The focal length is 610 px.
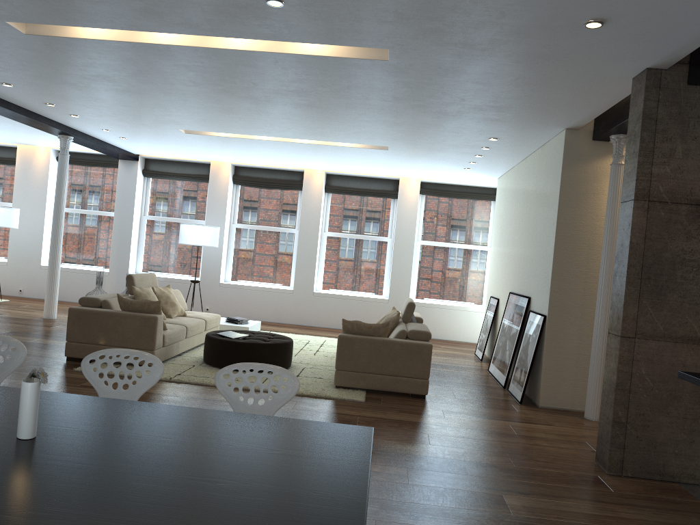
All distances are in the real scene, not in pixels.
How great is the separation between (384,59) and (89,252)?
944cm

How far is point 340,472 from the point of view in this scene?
1945 mm

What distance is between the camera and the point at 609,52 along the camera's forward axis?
4.20 m

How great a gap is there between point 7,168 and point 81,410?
39.3ft

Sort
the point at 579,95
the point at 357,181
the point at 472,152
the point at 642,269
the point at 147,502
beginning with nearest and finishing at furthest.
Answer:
the point at 147,502
the point at 642,269
the point at 579,95
the point at 472,152
the point at 357,181

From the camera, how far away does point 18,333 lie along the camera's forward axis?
803cm

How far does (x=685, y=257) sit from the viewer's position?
4413 millimetres

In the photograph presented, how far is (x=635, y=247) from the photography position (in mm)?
4434

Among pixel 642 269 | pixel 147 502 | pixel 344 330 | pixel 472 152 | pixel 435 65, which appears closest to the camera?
pixel 147 502

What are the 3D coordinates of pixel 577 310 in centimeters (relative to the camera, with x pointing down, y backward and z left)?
(51, -647, -243)

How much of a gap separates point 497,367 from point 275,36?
5.24 meters

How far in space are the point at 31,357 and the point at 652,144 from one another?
20.9 ft

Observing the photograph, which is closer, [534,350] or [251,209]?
[534,350]

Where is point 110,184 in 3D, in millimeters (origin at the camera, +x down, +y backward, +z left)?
(-1588, -12299, 4861)

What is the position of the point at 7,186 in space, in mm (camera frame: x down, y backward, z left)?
(-1550, -12440, 7035)

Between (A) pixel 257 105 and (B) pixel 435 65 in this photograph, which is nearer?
(B) pixel 435 65

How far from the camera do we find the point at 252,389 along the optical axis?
303 cm

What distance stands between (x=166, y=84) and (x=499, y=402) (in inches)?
191

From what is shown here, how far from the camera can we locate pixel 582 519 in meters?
3.59

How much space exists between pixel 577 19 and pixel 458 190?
26.6 ft

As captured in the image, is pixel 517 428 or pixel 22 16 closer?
pixel 22 16

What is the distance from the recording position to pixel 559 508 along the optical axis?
3722mm

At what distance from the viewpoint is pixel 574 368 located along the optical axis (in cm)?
647
